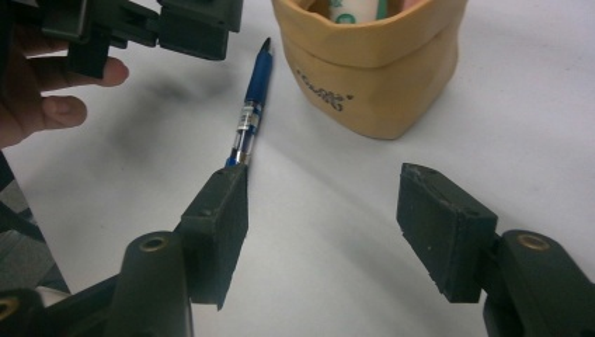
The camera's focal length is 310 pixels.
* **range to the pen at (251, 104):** 18.7 cm.
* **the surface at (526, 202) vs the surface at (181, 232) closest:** The surface at (181, 232).
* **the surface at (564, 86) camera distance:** 14.2 cm.
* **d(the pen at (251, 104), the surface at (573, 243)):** 16.6 cm.
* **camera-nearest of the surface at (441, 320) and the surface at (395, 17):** The surface at (395, 17).
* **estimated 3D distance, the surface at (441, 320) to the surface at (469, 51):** 13.7 cm.
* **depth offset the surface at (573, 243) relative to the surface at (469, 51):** -4.7 cm.
